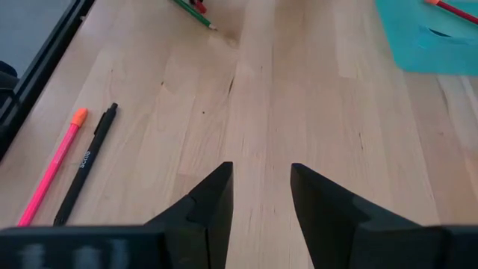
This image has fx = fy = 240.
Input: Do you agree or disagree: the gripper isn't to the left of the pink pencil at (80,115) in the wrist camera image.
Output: agree
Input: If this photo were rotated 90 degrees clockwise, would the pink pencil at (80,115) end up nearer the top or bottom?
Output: top
